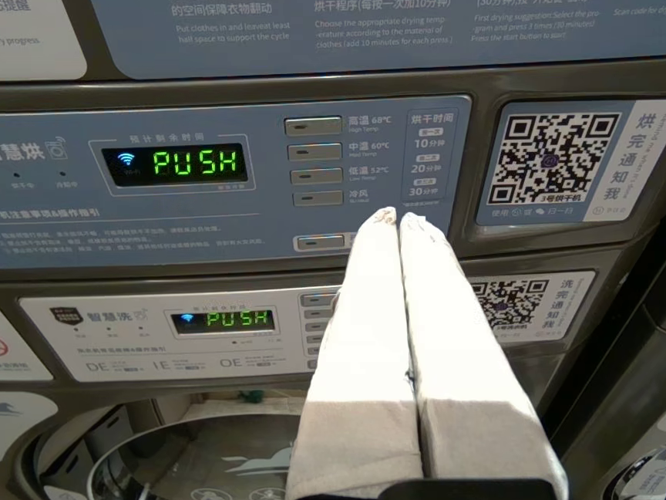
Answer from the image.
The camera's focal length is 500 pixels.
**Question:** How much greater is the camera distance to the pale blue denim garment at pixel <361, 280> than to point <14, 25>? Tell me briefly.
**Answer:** I can't spot any pale blue denim garment.

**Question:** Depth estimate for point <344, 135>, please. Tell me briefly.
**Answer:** In this image, the depth of point <344, 135> is roughly 0.250 m.

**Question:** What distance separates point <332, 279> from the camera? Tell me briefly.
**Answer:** Seen from the camera, point <332, 279> lies at a depth of 0.330 m.

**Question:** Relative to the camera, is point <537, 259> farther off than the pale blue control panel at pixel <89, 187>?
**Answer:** Yep

